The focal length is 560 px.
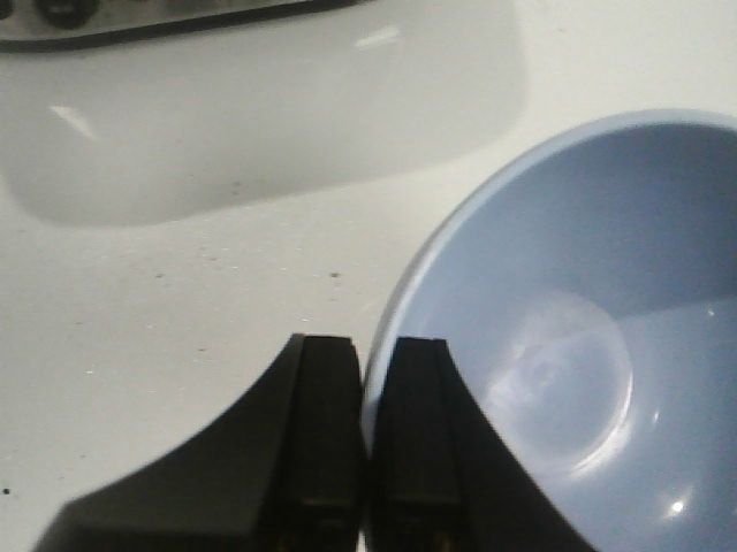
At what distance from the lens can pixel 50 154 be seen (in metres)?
0.28

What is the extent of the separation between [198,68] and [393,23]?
0.11 metres

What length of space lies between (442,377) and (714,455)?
0.340ft

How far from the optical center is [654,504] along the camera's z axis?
0.15 m

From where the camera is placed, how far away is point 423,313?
137 mm

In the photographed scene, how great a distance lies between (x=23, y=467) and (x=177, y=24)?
0.745 ft

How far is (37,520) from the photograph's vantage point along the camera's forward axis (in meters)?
0.25

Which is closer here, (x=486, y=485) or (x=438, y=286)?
(x=486, y=485)

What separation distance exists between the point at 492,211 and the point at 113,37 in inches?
9.88

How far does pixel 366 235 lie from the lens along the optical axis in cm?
28.5

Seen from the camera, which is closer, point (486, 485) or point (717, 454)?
point (486, 485)

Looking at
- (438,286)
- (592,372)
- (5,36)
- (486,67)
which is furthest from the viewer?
(486,67)

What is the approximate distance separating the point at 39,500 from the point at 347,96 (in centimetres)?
24.0

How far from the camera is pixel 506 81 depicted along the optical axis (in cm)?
30.9

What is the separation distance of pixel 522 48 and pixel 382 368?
26.1 cm

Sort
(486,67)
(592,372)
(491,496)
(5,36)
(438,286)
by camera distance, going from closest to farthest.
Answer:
(491,496), (438,286), (592,372), (5,36), (486,67)

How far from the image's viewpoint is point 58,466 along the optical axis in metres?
0.26

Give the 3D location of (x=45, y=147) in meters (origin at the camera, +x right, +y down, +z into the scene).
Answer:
(-0.160, -0.051, 0.282)

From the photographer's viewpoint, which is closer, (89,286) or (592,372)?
(592,372)

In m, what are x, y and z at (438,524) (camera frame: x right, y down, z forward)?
(0.009, 0.036, 0.074)

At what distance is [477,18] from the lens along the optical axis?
1.032 feet

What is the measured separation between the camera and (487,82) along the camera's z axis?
308 millimetres

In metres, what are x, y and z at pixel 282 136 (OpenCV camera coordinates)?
(-0.045, -0.059, 0.292)
